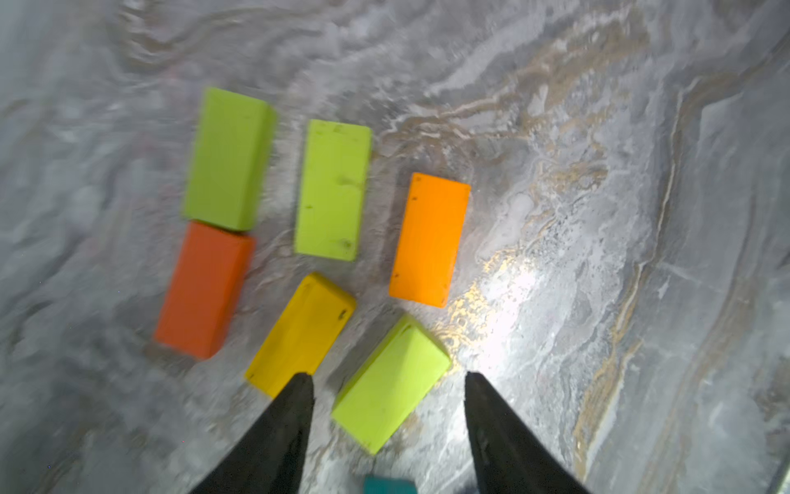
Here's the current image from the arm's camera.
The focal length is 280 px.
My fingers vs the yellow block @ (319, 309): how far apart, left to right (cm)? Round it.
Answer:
The left/right gap between the gripper fingers and the yellow block @ (319, 309) measures 3 cm left.
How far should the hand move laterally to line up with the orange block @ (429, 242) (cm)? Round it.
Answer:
The left-right offset of the orange block @ (429, 242) with respect to the end effector is 2 cm right.
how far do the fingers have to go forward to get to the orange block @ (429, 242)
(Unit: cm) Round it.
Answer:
Counting only the direction the gripper points, the orange block @ (429, 242) is ahead of the jaw tips by 5 cm.
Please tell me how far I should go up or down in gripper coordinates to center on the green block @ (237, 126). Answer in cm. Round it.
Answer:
The up/down move of the end effector in its own frame that lines it up with the green block @ (237, 126) is 7 cm up.
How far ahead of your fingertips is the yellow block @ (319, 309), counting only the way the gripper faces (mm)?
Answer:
In the gripper's forward direction, the gap from the tips to the yellow block @ (319, 309) measures 41 mm.
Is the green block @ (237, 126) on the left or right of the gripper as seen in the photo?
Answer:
Aligning the TCP with the green block @ (237, 126) requires a shift to the left.
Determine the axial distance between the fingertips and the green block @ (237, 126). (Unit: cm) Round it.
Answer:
In the pointing direction, the distance still to close between the jaws and the green block @ (237, 126) is 7 cm.
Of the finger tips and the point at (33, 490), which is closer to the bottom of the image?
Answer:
The point at (33, 490) is nearer the bottom of the image than the finger tips.
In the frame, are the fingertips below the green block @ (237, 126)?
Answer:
Yes.
